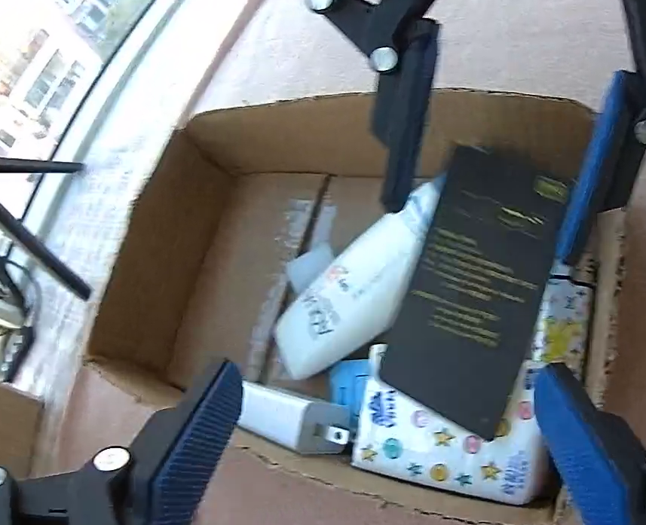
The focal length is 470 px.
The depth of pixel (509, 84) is 251 millimetres.
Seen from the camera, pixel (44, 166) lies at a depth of 431 millimetres.
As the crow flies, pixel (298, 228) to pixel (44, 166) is 338 millimetres.
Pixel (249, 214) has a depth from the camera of 304 millimetres.
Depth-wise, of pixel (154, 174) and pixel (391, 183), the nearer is pixel (391, 183).
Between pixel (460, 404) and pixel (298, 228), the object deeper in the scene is pixel (298, 228).
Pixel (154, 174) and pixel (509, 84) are 227 millimetres apart.
